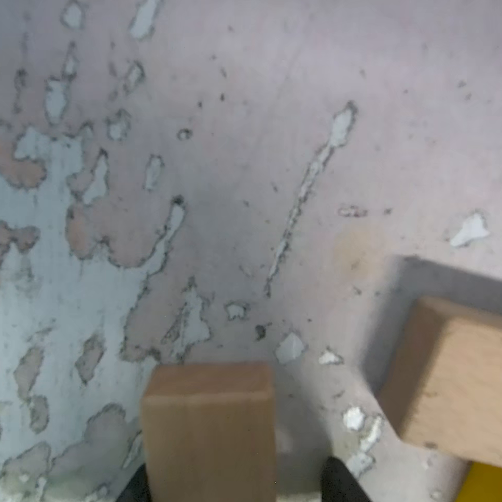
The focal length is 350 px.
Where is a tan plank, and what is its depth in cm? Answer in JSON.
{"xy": [208, 419], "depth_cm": 7.4}
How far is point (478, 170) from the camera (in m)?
0.074
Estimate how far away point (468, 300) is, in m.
0.081
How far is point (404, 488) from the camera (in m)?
0.094
